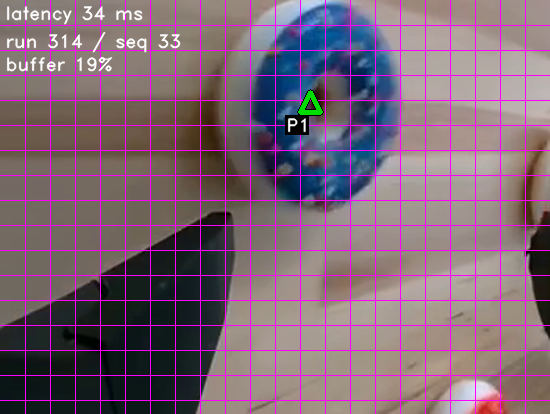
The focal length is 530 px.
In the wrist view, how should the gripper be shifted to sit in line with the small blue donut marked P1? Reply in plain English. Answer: 17 millimeters to the left and 26 millimeters up to line up with the small blue donut marked P1.
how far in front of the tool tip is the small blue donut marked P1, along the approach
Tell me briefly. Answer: Approximately 14 millimeters.
